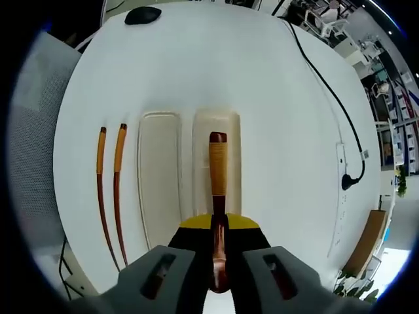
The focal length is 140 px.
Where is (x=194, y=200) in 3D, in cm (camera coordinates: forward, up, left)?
(15.2, -5.4, 2.5)

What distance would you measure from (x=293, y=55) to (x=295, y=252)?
413mm

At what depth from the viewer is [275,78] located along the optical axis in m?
0.202

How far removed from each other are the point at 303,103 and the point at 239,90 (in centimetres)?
13.0

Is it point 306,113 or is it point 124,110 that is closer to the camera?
point 124,110

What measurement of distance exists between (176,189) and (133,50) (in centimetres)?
24.8

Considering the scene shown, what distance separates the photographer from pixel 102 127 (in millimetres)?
141

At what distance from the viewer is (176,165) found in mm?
155

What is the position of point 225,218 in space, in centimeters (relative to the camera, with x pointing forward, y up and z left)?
(9.8, -4.9, -0.8)

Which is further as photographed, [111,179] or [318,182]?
[318,182]

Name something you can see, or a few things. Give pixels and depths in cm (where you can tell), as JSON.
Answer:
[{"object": "wooden spoon", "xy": [217, 171], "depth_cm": 11.7}, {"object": "cutlery case", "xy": [230, 131]}, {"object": "power strip", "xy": [342, 159]}, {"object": "flatter cream tray", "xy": [159, 171], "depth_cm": 15.1}]

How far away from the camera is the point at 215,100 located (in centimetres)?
17.6

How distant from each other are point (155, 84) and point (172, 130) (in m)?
0.075

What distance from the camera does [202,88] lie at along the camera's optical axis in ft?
0.572

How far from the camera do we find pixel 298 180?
7.30 inches

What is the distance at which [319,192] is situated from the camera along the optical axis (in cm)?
19.3

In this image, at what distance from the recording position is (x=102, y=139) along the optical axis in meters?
0.139

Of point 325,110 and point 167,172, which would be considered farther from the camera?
point 325,110
